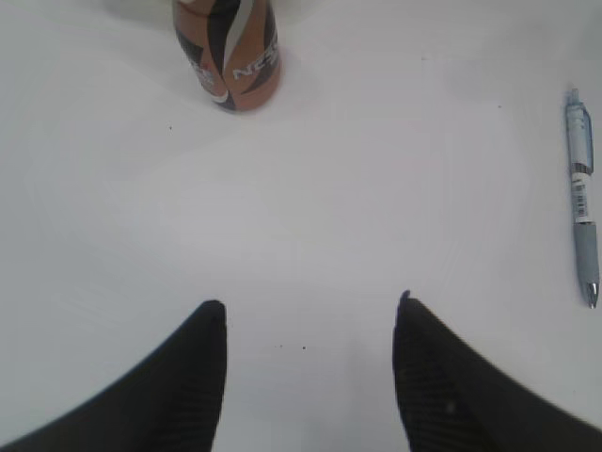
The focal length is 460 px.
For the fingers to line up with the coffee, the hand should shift 42mm left.
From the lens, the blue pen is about 312mm away.
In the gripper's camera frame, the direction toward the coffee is up.
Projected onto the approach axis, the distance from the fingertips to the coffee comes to 167mm.
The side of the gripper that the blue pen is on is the right.
